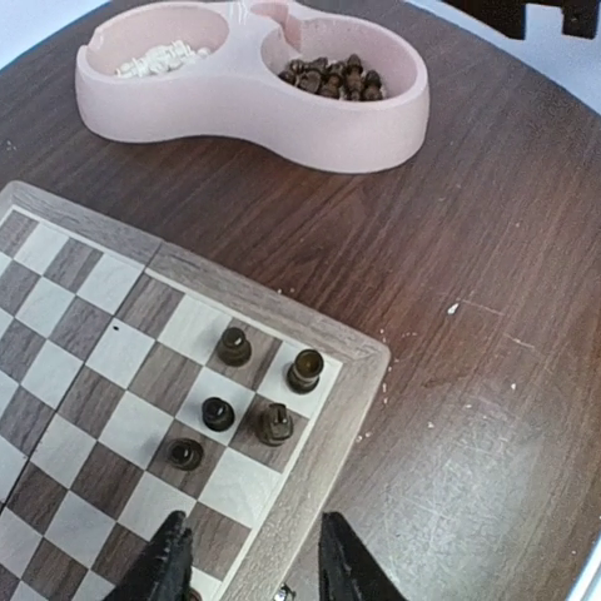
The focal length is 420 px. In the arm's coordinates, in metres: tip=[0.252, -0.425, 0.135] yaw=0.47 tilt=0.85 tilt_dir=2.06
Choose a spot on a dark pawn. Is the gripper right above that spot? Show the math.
Dark pawn: pixel (217, 412)
Where the gripper would land: (260, 512)
Error right in the picture ≈ -0.018 m
Error up in the picture ≈ 0.044 m
Picture right, in the arm's axes = (cos(yaw), sin(yaw)) = (cos(0.47), sin(0.47)) = (0.892, 0.453)
Picture up, in the arm's axes = (-sin(yaw), cos(yaw)) = (-0.453, 0.892)
Move = error right · picture right + error up · picture up = -0.018 · (0.892, 0.453) + 0.044 · (-0.453, 0.892) = (-0.036, 0.031) m
Target = tip + move = (0.252, -0.425) + (-0.036, 0.031) = (0.216, -0.394) m
Distance to move = √((-0.036)² + 0.031²) = 0.048 m
Lined up (within 0.02 m)? 0.048 ≥ 0.02, so no
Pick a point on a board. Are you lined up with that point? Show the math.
Board: pixel (8, 470)
Where the gripper would land: (260, 512)
Error right in the picture ≈ -0.136 m
Error up in the picture ≈ 0.011 m
Picture right, in the arm's axes = (cos(yaw), sin(yaw)) = (cos(0.47), sin(0.47)) = (0.892, 0.453)
Picture up, in the arm's axes = (-sin(yaw), cos(yaw)) = (-0.453, 0.892)
Move = error right · picture right + error up · picture up = -0.136 · (0.892, 0.453) + 0.011 · (-0.453, 0.892) = (-0.126, -0.052) m
Target = tip + move = (0.252, -0.425) + (-0.126, -0.052) = (0.126, -0.477) m
Distance to move = √((-0.126)² + (-0.052)²) = 0.136 m
Lined up (within 0.02 m)? 0.136 ≥ 0.02, so no
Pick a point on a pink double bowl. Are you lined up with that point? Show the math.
Pink double bowl: pixel (231, 94)
Where the gripper would land: (260, 512)
Error right in the picture ≈ -0.019 m
Error up in the picture ≈ 0.267 m
Picture right, in the arm's axes = (cos(yaw), sin(yaw)) = (cos(0.47), sin(0.47)) = (0.892, 0.453)
Picture up, in the arm's axes = (-sin(yaw), cos(yaw)) = (-0.453, 0.892)
Move = error right · picture right + error up · picture up = -0.019 · (0.892, 0.453) + 0.267 · (-0.453, 0.892) = (-0.138, 0.230) m
Target = tip + move = (0.252, -0.425) + (-0.138, 0.230) = (0.114, -0.195) m
Distance to move = √((-0.138)² + 0.230²) = 0.268 m
Lined up (within 0.02 m)? 0.268 ≥ 0.02, so no
